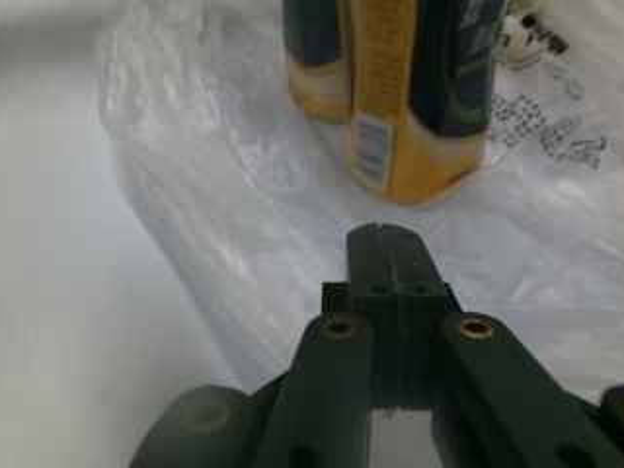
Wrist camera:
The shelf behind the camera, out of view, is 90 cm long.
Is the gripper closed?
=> Yes, it's closed
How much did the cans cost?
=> The photo can't tell us what the cans cost.
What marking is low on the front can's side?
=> A barcode
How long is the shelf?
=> The shelf is 90 cm long.
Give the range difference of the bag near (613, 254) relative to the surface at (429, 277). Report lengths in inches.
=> The bag near (613, 254) is 2.8 inches farther back.
